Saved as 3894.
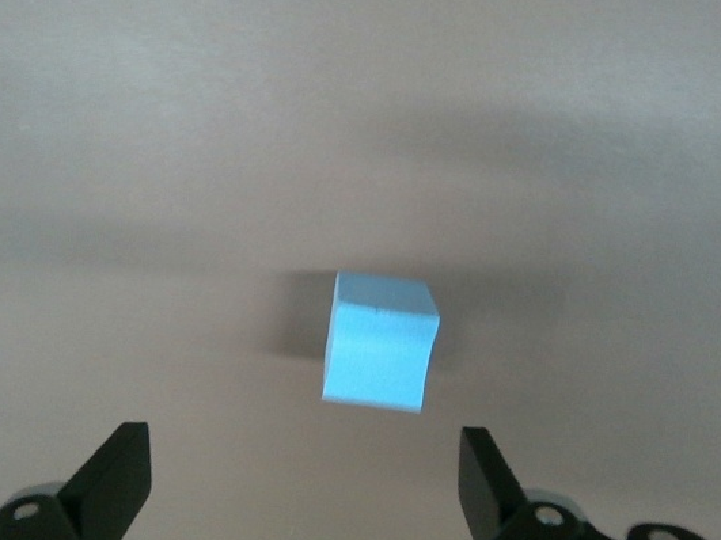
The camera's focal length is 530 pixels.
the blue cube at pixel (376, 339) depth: 29.8 cm
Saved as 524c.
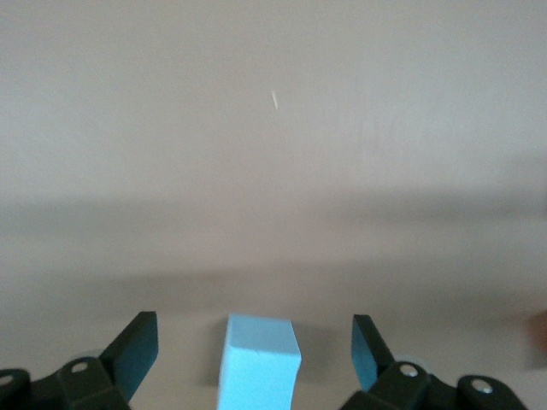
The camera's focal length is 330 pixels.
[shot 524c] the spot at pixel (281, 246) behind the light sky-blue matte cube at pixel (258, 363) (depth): 8.5 cm
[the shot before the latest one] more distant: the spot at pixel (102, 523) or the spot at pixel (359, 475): the spot at pixel (359, 475)
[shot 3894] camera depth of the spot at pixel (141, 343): 35.4 cm
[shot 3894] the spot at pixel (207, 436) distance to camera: 37.7 cm
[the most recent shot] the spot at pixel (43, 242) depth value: 27.7 cm
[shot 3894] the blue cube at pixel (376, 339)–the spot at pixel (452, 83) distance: 15.7 cm
